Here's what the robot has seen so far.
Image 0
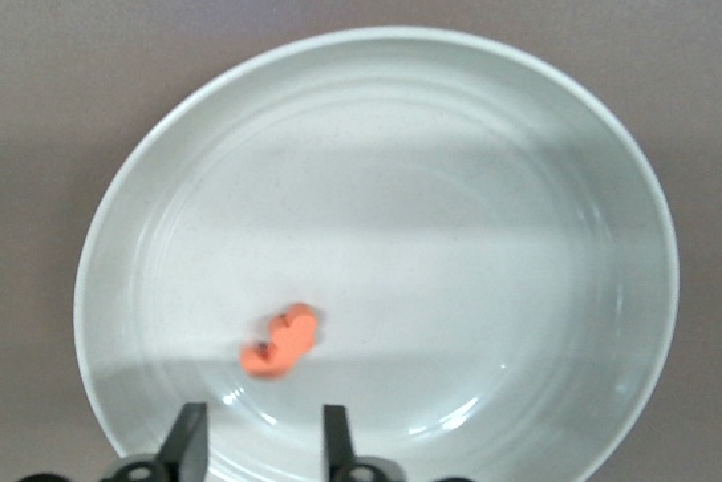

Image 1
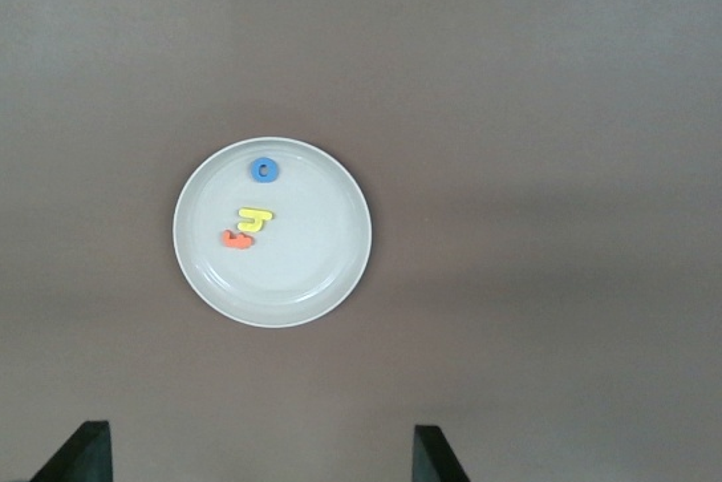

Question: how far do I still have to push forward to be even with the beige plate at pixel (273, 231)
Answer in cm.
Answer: 37.6 centimeters

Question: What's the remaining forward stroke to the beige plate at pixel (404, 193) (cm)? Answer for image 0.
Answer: 1.8 centimeters

